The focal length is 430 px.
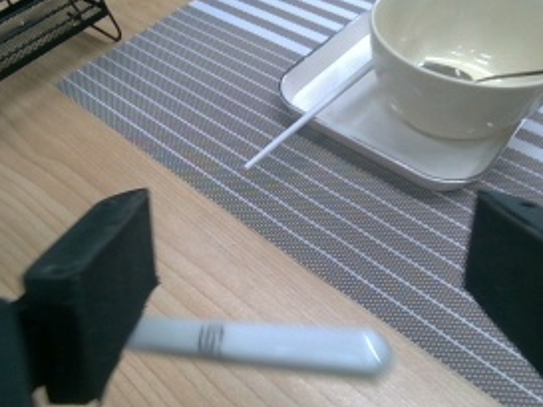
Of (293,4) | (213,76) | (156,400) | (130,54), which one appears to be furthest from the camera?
(293,4)

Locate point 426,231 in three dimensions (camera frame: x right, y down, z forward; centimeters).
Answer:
(8.9, 1.6, 24.7)

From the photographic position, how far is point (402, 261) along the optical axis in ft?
0.776

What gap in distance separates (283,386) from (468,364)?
0.087m

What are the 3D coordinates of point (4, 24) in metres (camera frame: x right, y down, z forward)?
(-0.253, -0.170, 0.403)

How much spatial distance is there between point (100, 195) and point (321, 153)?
145 mm

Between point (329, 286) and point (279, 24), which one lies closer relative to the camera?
point (329, 286)

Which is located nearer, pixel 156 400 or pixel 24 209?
pixel 156 400

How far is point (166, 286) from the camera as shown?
236 mm

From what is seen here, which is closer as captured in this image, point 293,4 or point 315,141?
point 315,141

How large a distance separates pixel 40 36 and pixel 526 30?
0.386 m

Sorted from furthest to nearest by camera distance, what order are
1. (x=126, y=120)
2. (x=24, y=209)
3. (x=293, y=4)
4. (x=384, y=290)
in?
(x=293, y=4) > (x=126, y=120) > (x=24, y=209) > (x=384, y=290)

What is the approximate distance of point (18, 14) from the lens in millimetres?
412

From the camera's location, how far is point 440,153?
276mm

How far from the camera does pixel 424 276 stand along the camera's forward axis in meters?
0.231

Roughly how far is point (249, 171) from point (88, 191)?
105 mm

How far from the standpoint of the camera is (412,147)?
280 millimetres

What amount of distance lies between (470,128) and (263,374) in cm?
18.2

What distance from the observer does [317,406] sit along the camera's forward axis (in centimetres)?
19.8

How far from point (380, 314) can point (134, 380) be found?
12.5 cm

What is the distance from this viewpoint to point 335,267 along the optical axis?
9.31 inches

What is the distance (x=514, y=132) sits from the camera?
262 millimetres

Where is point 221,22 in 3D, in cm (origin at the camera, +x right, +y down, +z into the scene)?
(-4.5, -16.4, 38.6)
